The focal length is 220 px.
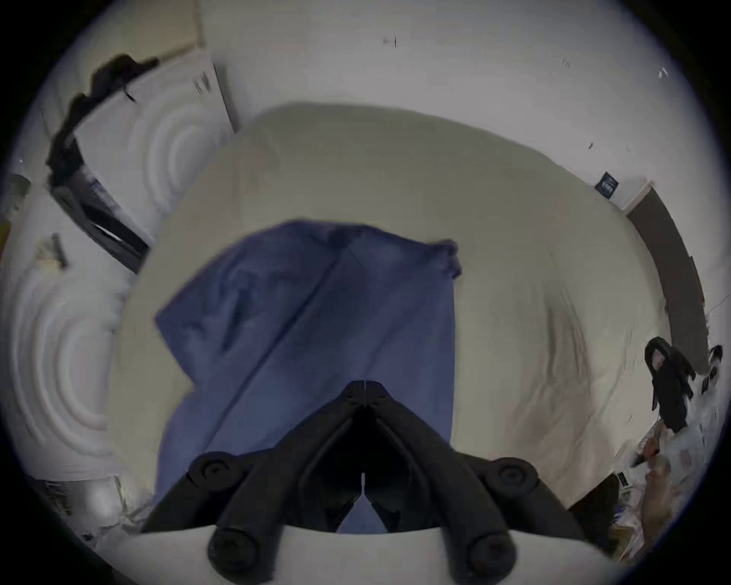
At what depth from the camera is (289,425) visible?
0.684 ft

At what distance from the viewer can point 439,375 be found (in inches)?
9.41

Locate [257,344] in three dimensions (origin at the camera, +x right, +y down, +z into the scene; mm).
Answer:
(-133, 62, 240)

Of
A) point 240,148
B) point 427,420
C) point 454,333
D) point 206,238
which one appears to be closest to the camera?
point 427,420

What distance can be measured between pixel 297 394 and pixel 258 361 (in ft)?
0.205

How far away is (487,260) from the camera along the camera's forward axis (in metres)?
0.312

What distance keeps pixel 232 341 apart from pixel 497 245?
1.431ft

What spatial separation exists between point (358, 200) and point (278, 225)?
139 mm

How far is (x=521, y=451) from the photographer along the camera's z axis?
0.197 metres

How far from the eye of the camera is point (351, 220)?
32.3 centimetres

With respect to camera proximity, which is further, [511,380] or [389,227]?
[389,227]

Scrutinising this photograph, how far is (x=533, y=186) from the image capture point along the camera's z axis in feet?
1.453

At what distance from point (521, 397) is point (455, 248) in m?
0.244

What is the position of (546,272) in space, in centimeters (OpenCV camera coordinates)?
(34.3, -3.9, 31.5)

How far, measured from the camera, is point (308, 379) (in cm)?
23.0

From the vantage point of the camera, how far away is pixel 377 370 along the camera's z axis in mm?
238

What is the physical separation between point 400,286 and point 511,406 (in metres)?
0.230

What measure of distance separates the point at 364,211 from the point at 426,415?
0.306m

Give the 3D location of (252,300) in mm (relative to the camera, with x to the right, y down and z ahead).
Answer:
(-149, 9, 260)

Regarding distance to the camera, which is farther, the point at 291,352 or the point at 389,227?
the point at 389,227

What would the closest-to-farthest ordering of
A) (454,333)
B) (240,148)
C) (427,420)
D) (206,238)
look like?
(427,420)
(454,333)
(206,238)
(240,148)

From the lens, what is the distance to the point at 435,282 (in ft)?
0.943

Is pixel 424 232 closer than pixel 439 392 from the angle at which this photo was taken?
No
